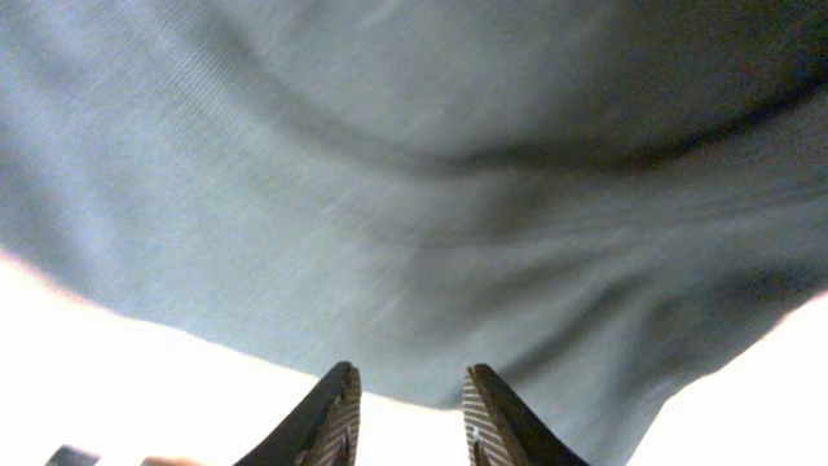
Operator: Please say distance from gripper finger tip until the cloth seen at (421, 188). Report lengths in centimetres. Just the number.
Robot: 6.4
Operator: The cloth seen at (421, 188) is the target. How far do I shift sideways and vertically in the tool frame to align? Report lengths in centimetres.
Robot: 0.3 right, then 2.7 up
